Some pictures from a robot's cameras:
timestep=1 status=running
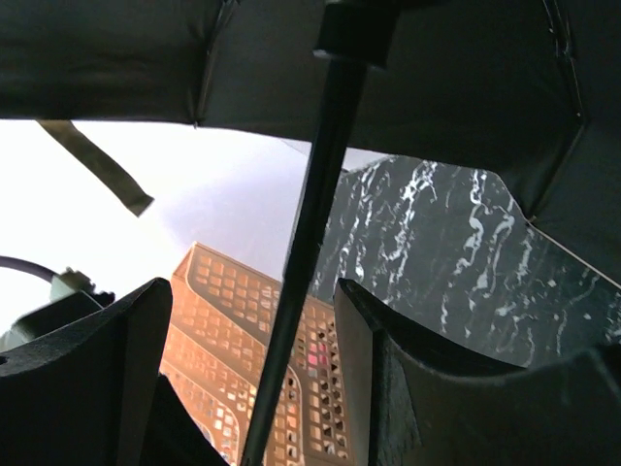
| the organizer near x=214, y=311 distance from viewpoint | 55.2 cm |
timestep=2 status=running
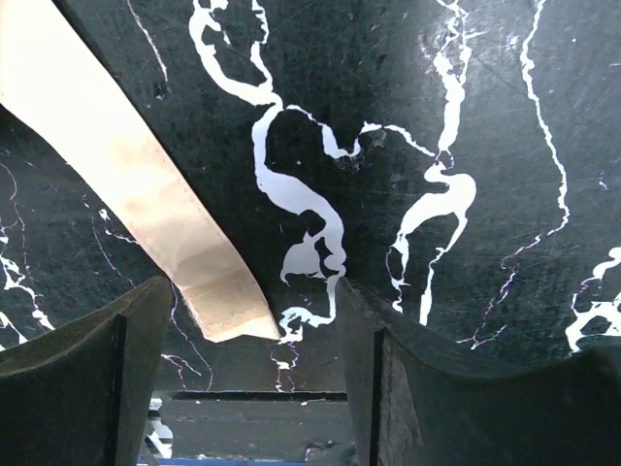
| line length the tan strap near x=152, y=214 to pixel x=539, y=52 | 11.7 cm |
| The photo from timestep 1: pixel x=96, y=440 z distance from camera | 8.1 cm |
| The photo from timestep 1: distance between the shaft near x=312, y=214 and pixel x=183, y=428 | 15.4 cm |
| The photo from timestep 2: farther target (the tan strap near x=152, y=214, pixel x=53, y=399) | the tan strap near x=152, y=214 |
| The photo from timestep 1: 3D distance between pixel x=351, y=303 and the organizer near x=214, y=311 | 46.3 cm |
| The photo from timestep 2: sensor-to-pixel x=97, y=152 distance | 12.3 cm |
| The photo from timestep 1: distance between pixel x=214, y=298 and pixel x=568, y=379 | 53.7 cm |
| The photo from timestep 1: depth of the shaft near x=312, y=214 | 12.7 cm |
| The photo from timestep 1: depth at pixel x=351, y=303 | 11.9 cm |
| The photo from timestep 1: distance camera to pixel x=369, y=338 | 9.8 cm |
